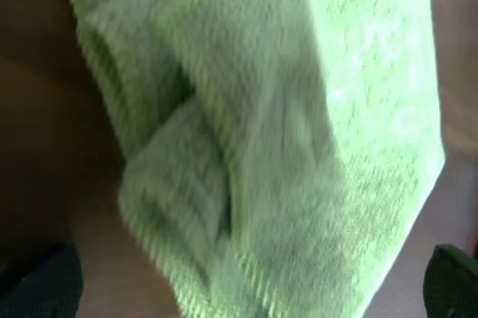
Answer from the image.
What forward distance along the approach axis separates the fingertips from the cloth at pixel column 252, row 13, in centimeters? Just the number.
2
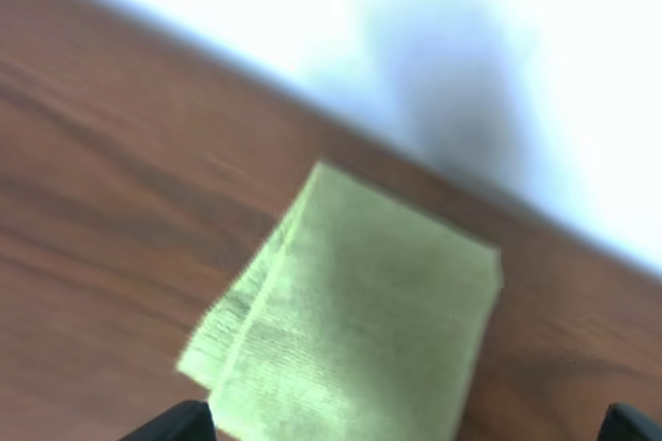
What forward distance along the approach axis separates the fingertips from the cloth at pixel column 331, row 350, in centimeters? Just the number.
17
